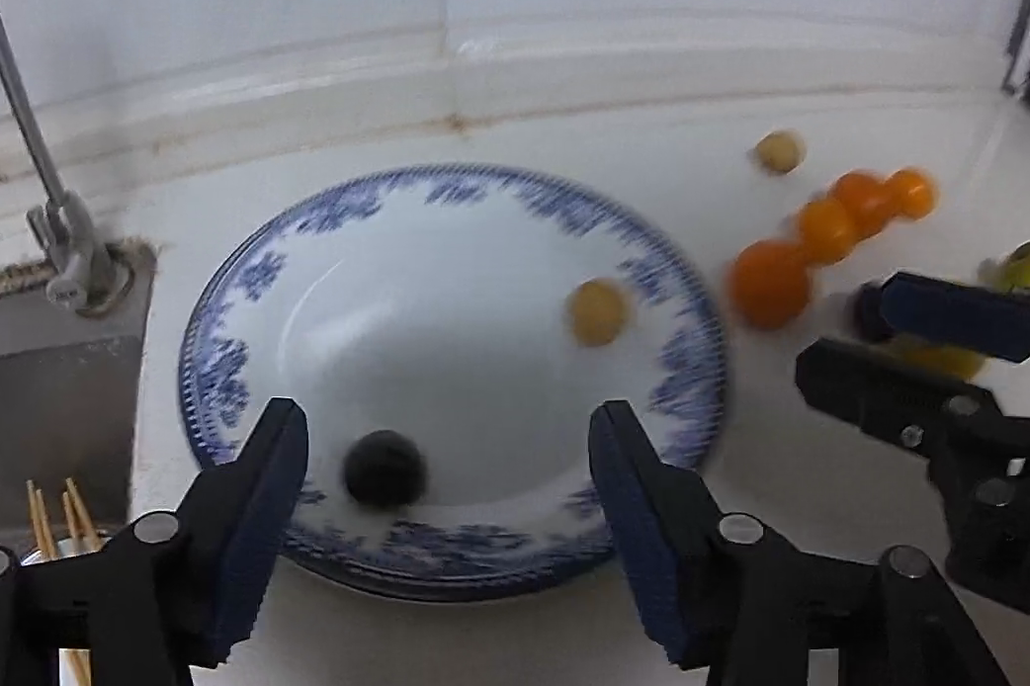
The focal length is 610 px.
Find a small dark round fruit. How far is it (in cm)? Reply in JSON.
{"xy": [386, 471], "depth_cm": 18.3}
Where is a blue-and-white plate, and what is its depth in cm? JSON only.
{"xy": [402, 301], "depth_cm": 25.9}
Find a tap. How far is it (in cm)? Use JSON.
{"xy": [89, 279], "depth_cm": 25.7}
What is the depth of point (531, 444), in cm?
20.7
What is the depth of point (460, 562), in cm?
16.7
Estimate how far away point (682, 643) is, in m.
0.06
